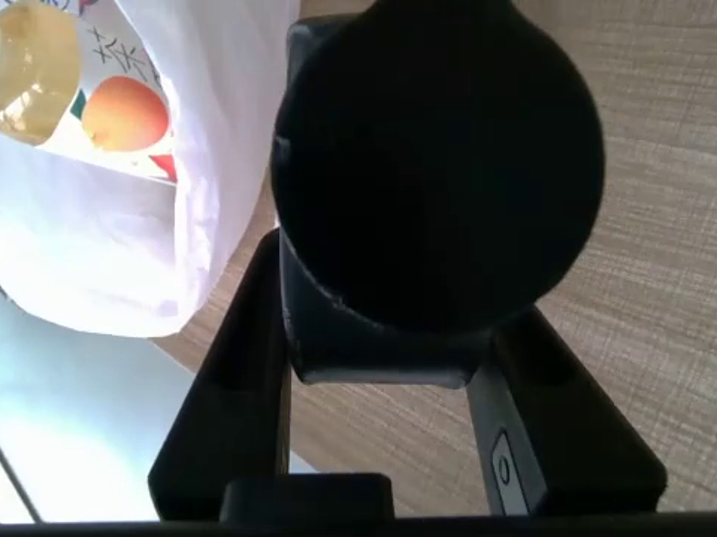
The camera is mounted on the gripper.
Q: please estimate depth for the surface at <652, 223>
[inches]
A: 7.8 in
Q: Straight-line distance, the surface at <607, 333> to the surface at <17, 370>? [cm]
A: 245.6 cm
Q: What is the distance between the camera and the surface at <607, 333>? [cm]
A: 20.2 cm
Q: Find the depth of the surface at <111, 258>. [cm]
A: 28.4 cm
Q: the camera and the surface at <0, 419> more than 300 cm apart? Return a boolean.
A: false
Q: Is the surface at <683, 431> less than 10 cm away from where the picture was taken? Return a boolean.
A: false
